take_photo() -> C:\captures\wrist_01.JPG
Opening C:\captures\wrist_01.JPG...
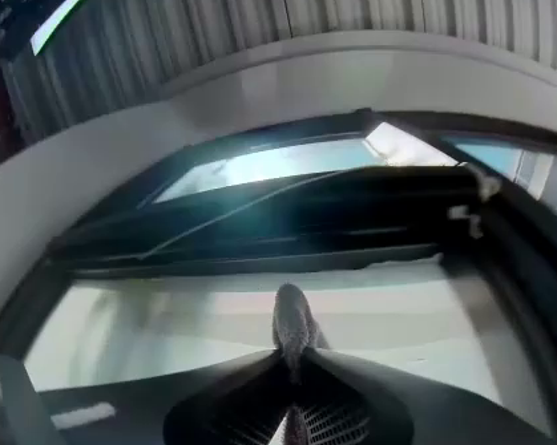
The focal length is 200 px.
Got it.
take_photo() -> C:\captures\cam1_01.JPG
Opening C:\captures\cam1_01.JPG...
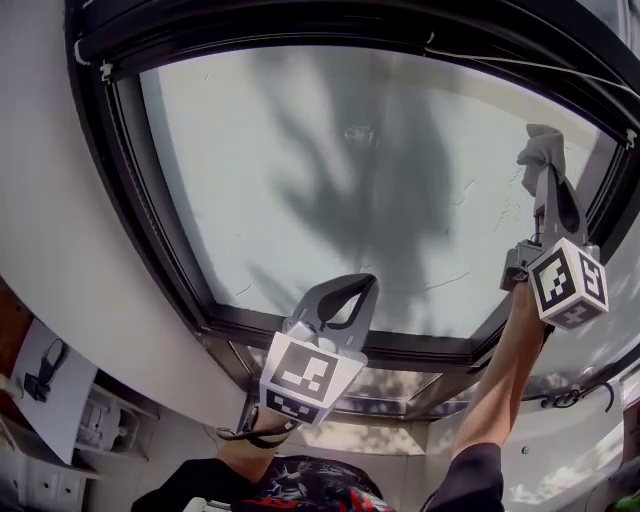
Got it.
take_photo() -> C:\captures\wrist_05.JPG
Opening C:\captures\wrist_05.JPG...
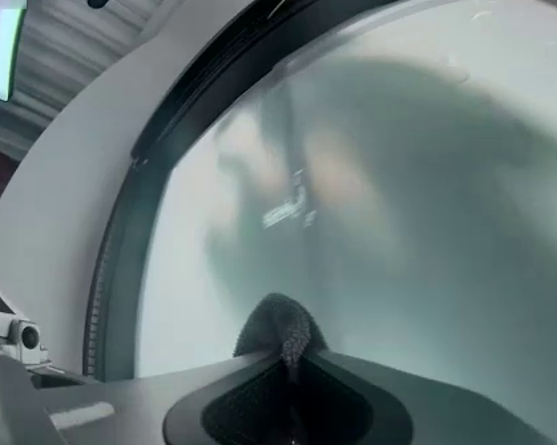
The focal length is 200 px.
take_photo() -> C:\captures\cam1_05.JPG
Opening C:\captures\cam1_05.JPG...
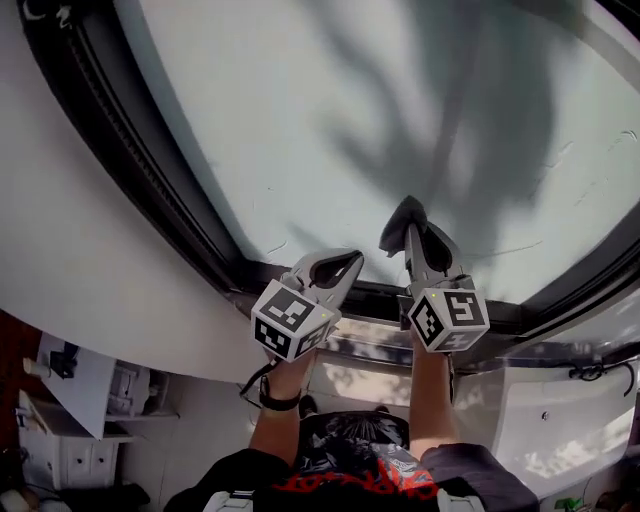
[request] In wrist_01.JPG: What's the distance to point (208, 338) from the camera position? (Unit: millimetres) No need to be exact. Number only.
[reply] 203
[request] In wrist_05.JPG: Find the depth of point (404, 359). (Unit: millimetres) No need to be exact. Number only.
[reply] 68
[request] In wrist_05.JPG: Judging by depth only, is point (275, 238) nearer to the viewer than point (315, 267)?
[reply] No
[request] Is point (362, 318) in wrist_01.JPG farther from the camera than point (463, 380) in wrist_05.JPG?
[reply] Yes
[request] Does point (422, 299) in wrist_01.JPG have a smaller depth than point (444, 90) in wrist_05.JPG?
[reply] No
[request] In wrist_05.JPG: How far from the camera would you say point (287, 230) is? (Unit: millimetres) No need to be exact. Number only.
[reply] 152
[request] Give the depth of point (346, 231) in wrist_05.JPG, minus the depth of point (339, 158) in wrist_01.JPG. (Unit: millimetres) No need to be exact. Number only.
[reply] -533
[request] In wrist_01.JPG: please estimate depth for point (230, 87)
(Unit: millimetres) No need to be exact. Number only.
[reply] 910
